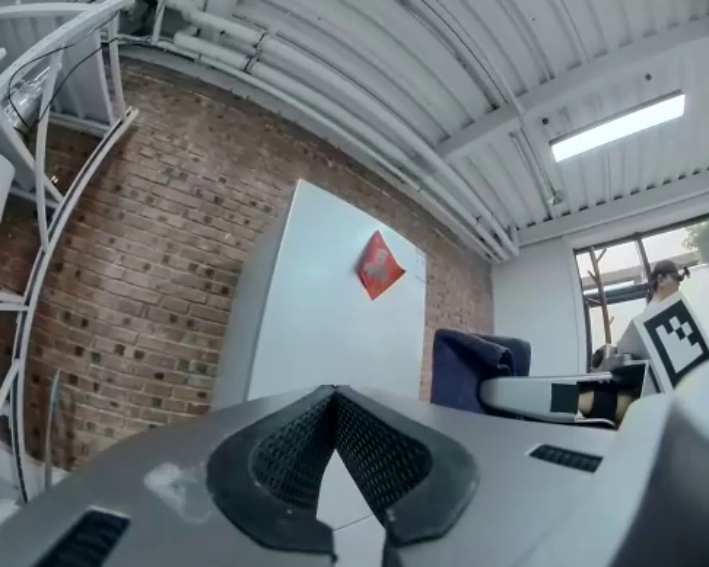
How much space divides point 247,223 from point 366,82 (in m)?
1.353

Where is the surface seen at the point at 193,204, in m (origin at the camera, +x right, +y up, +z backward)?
(-0.740, 0.368, -0.832)

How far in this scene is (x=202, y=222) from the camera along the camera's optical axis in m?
0.853

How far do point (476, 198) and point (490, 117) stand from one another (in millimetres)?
706

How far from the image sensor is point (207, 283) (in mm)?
839

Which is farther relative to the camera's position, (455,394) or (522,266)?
(522,266)

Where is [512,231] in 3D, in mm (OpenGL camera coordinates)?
(2176, 701, -2686)

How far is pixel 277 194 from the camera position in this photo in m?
1.122

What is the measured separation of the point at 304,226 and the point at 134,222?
33.35 inches

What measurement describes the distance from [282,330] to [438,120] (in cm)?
197.7

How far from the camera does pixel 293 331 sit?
1.383 ft

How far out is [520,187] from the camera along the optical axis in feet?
6.693

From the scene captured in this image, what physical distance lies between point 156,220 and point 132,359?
59.6cm

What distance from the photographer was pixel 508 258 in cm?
277.8

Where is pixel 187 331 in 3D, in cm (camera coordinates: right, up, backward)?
(-68.6, -20.6, -75.7)

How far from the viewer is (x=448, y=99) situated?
133.0 centimetres

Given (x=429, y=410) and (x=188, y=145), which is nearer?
(x=429, y=410)

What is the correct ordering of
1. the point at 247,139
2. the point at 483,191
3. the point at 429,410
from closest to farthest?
the point at 429,410 → the point at 247,139 → the point at 483,191

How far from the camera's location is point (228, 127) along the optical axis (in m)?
0.979

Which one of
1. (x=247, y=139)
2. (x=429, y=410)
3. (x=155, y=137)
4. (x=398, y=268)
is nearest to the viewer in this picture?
(x=429, y=410)

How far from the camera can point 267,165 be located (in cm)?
110.7

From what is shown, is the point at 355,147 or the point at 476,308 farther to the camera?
the point at 476,308

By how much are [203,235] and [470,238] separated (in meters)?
2.658
